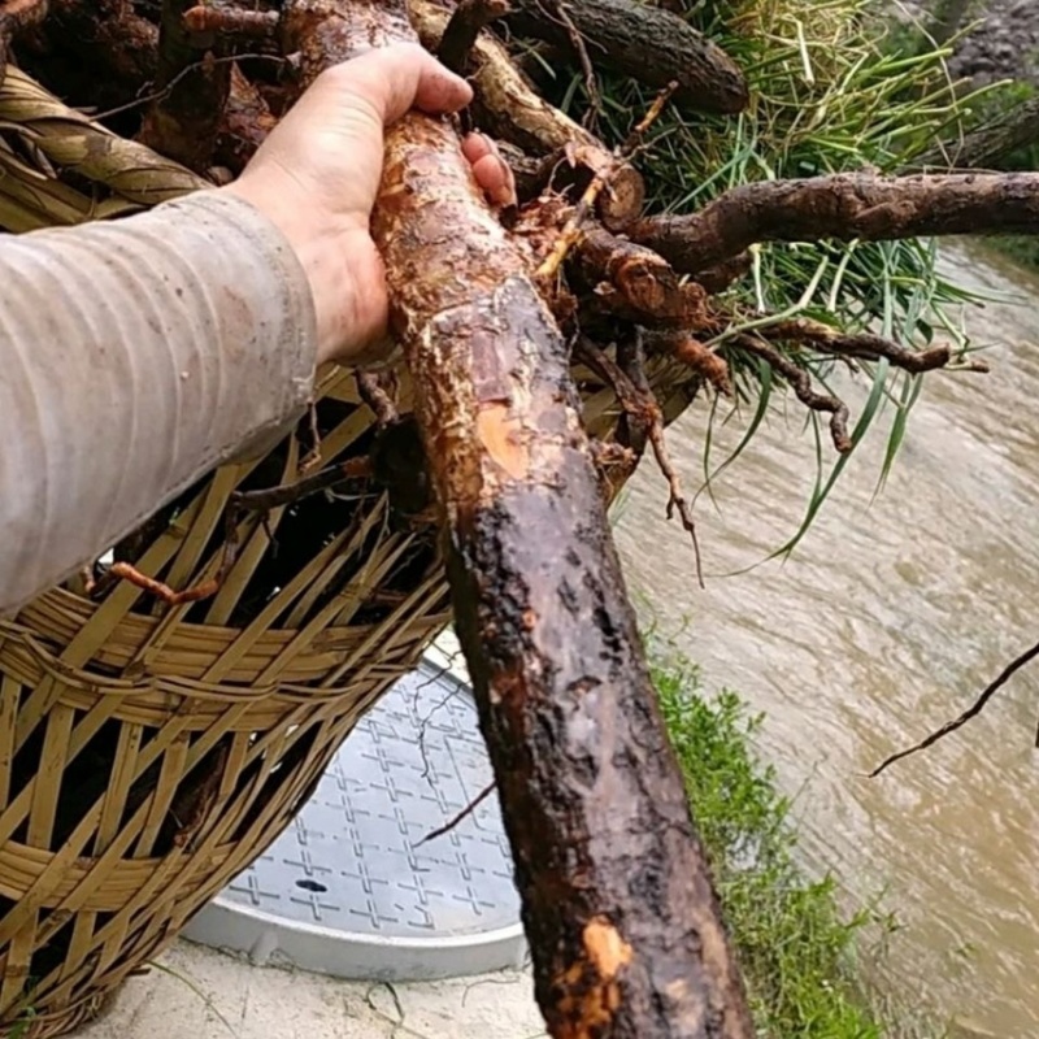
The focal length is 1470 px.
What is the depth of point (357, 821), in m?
1.186
